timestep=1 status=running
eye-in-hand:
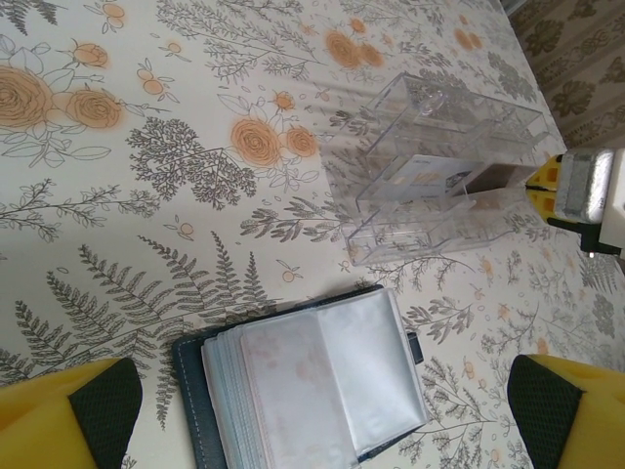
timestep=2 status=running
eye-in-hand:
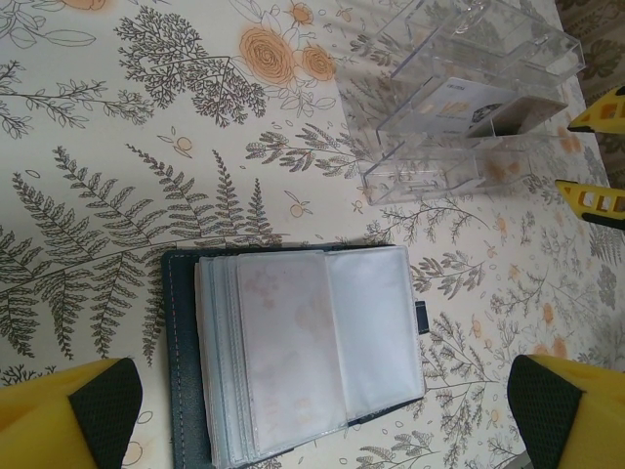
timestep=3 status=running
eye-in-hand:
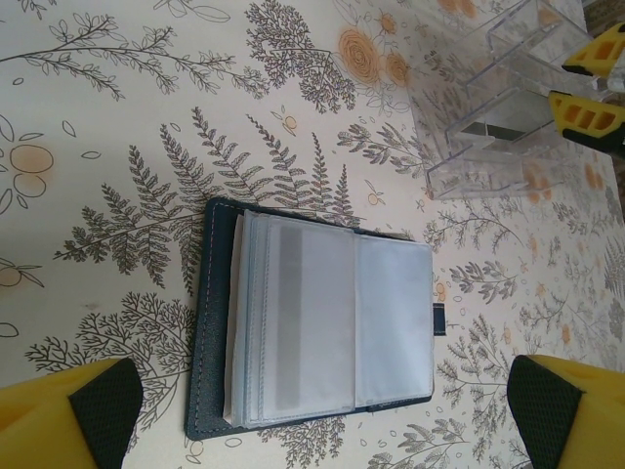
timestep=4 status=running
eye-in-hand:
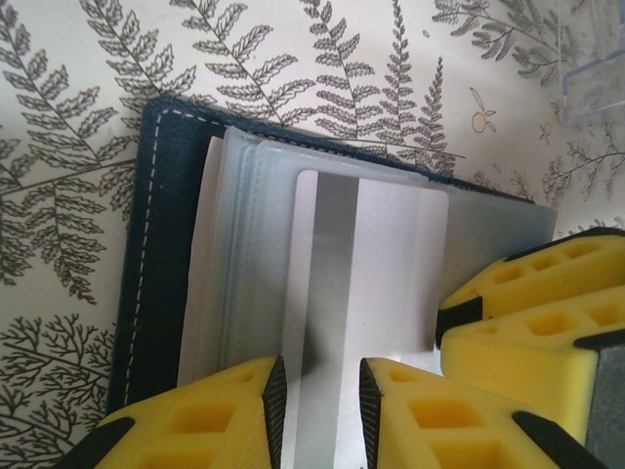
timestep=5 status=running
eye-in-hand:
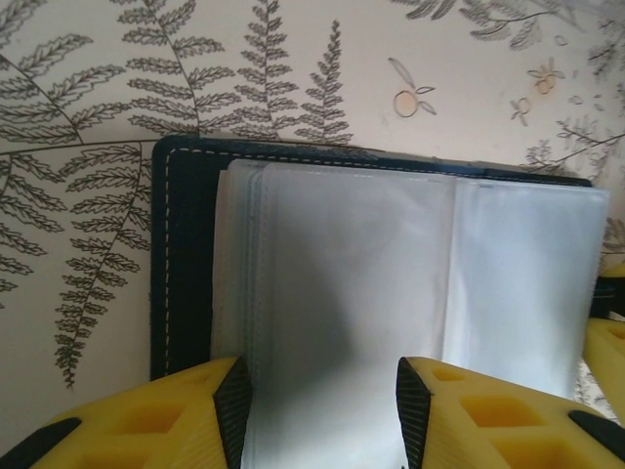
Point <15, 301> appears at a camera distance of 3 inches.
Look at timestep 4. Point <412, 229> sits 5 inches from the camera.
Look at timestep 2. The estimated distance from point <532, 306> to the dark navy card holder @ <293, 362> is 11 inches.
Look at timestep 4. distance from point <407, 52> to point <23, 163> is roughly 4 inches
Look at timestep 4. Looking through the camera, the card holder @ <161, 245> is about 3 inches away.
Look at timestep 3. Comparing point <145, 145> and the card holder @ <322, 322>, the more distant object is the card holder @ <322, 322>.
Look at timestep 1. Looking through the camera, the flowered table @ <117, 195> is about 9 inches away.
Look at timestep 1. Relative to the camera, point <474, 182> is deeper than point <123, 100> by 4 inches.
